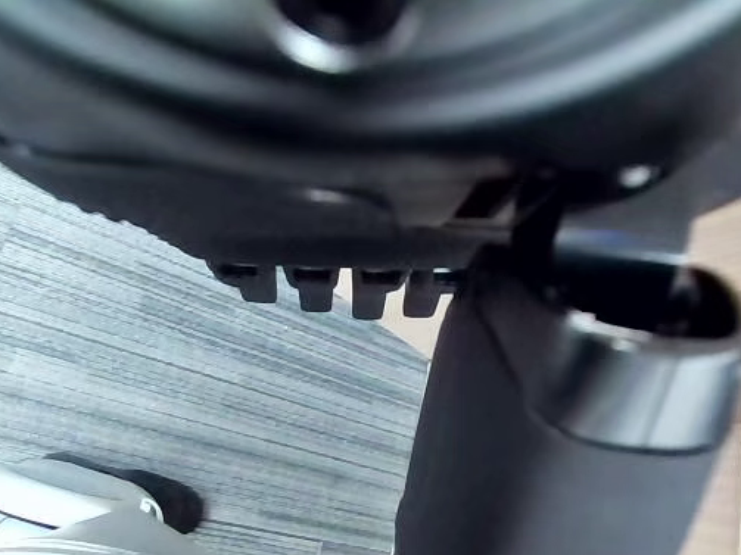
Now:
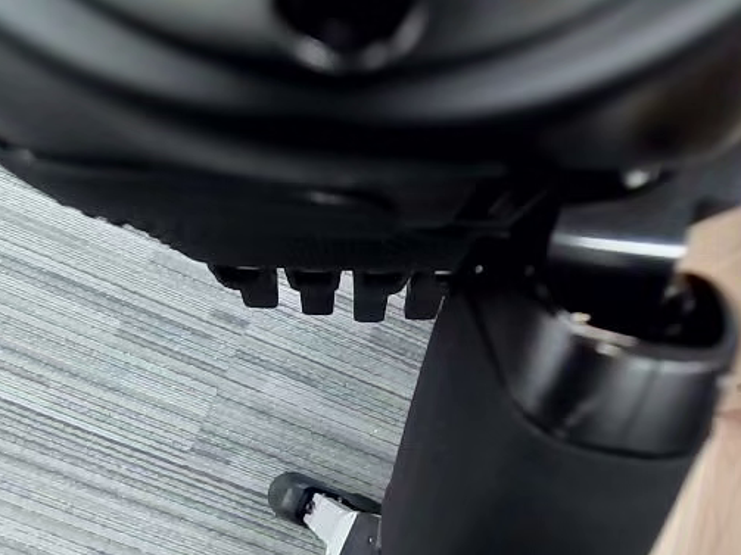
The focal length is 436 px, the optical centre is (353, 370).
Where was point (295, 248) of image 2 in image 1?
on the gripper
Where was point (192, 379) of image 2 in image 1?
out of view
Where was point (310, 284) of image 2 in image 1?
on the gripper
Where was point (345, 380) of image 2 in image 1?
[114, 353]
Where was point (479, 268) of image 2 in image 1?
on the gripper
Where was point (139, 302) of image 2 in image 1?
out of view
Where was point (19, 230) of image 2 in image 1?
out of view
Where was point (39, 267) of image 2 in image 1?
out of view
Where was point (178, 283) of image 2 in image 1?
out of view
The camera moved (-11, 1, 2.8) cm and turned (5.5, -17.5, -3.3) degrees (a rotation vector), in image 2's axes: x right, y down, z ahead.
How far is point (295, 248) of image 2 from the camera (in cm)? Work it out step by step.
In image 1: it moves with the camera, so can't triangulate
Depth ≈ 6.5 cm
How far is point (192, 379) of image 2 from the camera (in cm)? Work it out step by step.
In image 1: out of view, so can't triangulate
Depth ≈ 55.9 cm
